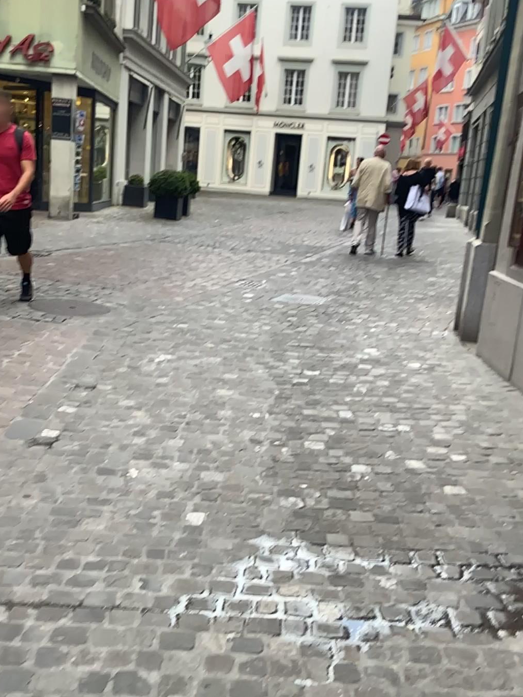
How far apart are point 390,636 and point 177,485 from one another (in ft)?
4.21

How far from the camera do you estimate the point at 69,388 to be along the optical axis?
14.9ft

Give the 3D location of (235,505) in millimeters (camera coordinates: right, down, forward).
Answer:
(-103, 627, 3285)

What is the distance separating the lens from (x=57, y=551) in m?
2.81

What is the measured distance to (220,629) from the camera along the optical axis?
7.84ft

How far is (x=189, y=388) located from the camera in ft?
15.5

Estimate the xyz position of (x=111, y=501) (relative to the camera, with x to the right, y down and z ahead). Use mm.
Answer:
(-596, 608, 3251)

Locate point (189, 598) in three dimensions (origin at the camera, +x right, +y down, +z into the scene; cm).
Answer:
(-23, 78, 255)

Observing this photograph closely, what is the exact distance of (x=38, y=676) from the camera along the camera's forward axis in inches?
83.6

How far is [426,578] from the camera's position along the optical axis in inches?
110

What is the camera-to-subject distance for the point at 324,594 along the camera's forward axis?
8.66 ft

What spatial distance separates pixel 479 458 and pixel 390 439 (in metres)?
0.44

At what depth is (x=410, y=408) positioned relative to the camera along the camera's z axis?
4.68 m

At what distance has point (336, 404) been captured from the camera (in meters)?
4.63
